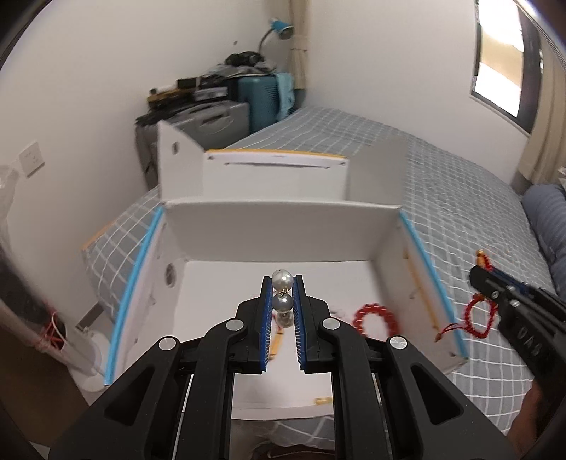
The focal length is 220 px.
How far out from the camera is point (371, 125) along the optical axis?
3.250 ft

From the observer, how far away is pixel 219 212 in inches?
10.60

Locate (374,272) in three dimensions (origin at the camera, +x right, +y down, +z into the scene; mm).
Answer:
(158, 68, 343)

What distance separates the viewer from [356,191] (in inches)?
17.71

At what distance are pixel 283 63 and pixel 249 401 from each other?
143.0 cm

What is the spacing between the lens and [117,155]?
24.30 inches

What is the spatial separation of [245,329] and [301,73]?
1271mm

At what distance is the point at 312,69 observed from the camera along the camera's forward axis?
3.341 feet

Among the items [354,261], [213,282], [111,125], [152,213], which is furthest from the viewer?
[111,125]

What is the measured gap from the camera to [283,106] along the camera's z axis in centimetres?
97.8

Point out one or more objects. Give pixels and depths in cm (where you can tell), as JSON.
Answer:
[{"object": "red bead bracelet", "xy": [376, 318]}, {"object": "teal suitcase", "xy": [264, 101], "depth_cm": 87.7}, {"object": "grey checked bed", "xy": [460, 198], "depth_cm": 63.3}, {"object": "open white box", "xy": [283, 226], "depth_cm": 29.4}]

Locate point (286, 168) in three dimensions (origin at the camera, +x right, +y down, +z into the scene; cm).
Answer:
(1.0, -14.5, 48.1)

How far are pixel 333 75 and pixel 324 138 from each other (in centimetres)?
52.0

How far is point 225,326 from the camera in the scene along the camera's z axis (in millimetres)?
74

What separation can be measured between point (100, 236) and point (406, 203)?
0.80 meters

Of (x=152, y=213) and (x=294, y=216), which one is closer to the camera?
(x=294, y=216)

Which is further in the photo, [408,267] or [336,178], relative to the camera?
[336,178]

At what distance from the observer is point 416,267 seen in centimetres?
23.7
